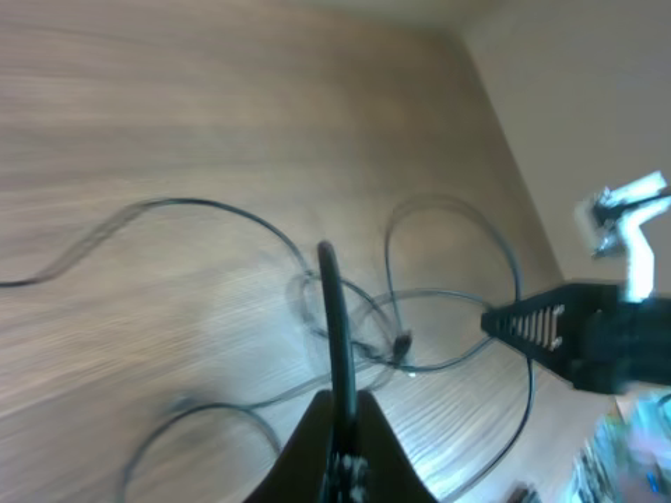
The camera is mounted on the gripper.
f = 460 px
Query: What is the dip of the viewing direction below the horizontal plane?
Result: 47 deg
